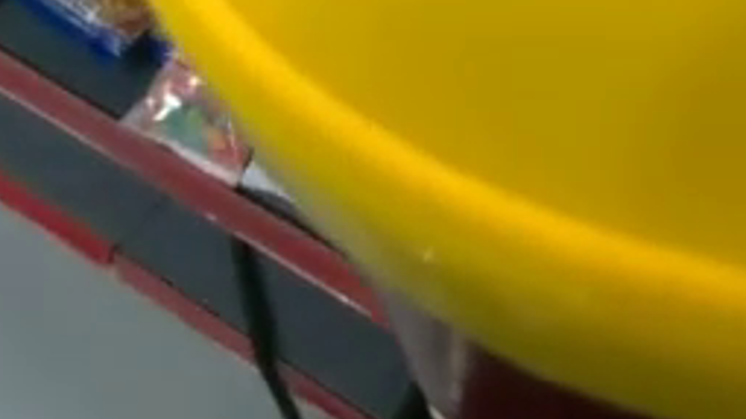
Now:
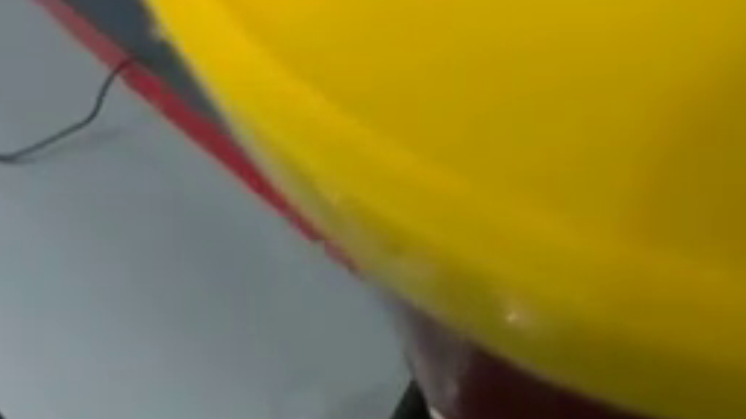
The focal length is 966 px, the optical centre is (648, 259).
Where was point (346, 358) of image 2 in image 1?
[148, 386]
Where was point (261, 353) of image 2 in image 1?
[57, 391]
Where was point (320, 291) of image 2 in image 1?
[116, 321]
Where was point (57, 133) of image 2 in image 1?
out of view
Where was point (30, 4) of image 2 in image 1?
out of view
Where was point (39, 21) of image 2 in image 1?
out of view
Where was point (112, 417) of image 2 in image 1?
out of view
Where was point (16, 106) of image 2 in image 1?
out of view
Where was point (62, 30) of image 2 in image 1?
out of view
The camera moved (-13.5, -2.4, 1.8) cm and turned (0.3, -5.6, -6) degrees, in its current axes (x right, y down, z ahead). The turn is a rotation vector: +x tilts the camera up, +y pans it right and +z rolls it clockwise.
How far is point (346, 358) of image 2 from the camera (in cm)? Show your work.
Same point in image 1: (148, 386)
Lens distortion: small
Corrected for the turn = (148, 386) rotated by (-0.3, 5.6, 6) degrees = (252, 340)
Parallax in x = 252 - 346 = -94 px
Pixels from centre = 252 - 648 = -396 px
Depth = (focal length · move right - pixels from centre · move ahead) / parallax = (966 · (-13.5) - (-396) · 1.8) / (-94) = (-13041 - (-712.8)) / (-94) = -12328.2 / (-94) = 131.2 cm
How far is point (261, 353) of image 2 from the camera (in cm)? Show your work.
Same point in image 1: (57, 391)
Lens distortion: small
Corrected for the turn = (57, 391) rotated by (-0.3, 5.6, 6) degrees = (169, 335)
Parallax in x = 169 - 261 = -92 px
Pixels from centre = 169 - 648 = -479 px
Depth = (focal length · move right - pixels from centre · move ahead) / parallax = (966 · (-13.5) - (-479) · 1.8) / (-92) = (-13041 - (-862.2)) / (-92) = -12178.8 / (-92) = 132.4 cm
